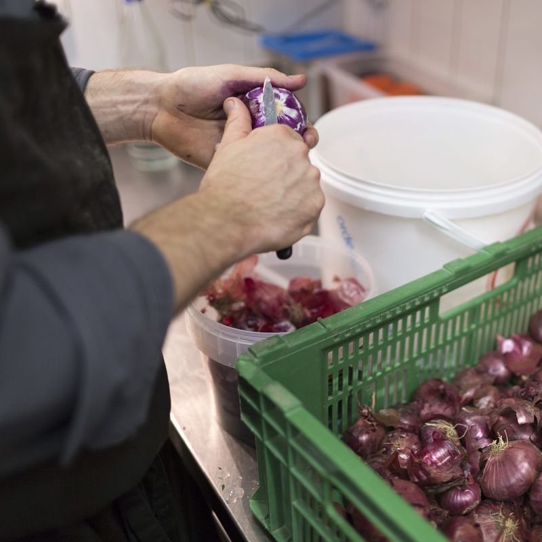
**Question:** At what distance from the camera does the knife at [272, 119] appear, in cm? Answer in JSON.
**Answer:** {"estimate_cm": 92.9}

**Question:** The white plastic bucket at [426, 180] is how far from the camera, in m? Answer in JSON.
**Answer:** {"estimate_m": 1.245}

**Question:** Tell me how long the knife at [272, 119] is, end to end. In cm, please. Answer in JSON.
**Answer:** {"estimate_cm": 15.9}

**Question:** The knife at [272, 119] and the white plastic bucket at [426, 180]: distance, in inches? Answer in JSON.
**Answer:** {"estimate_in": 13.6}

